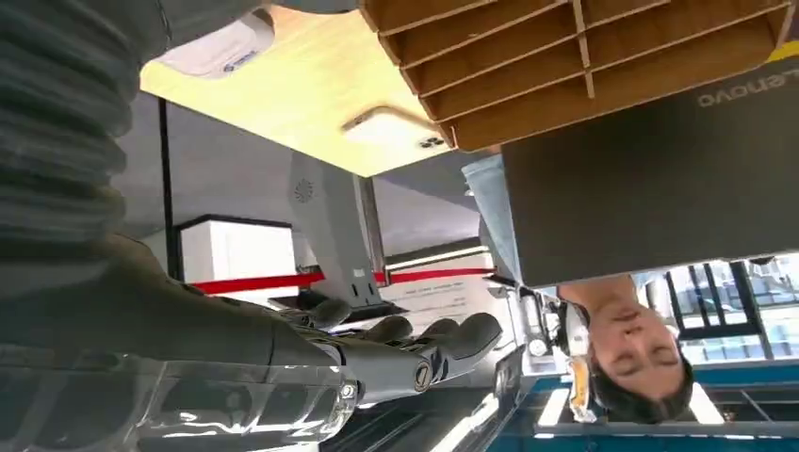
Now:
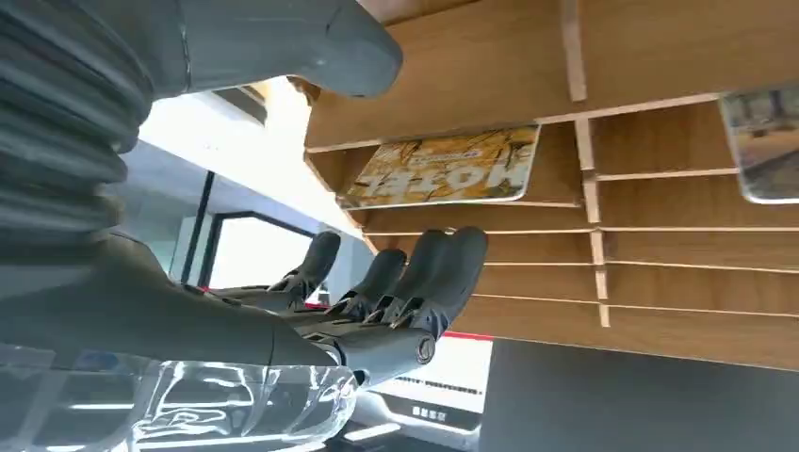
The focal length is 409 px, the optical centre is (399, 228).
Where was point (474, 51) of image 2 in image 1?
out of view
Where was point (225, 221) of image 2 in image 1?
[183, 234]
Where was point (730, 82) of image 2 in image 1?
out of view
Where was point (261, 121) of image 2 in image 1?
[271, 28]
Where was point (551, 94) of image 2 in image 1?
out of view
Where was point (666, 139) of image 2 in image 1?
out of view
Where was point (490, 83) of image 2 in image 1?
out of view
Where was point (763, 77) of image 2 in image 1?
out of view
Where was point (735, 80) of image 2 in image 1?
out of view
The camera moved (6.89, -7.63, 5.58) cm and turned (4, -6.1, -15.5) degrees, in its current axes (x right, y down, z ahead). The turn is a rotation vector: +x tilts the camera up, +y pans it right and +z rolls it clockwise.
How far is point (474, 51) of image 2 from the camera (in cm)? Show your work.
Match in image 1: out of view, so can't triangulate
Depth by eye ≈ 13.4 cm
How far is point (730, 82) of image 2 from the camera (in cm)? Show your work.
Match in image 1: out of view, so can't triangulate
Depth by eye ≈ 9.8 cm
